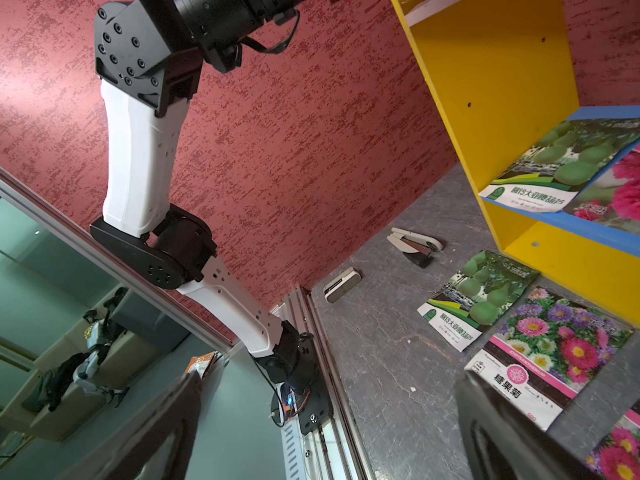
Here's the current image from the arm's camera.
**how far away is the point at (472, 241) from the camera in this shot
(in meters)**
0.563 m

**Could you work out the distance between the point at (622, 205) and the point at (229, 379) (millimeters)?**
851 mm

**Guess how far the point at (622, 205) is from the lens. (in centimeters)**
27.9 cm

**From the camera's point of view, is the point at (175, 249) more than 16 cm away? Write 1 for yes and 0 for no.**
1

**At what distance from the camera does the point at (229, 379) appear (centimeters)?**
76.6 cm

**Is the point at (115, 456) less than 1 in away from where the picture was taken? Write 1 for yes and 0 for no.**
0

